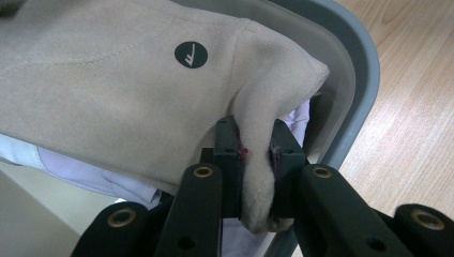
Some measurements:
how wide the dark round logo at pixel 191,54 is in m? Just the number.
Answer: 0.019
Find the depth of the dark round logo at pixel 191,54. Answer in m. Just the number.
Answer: 0.132
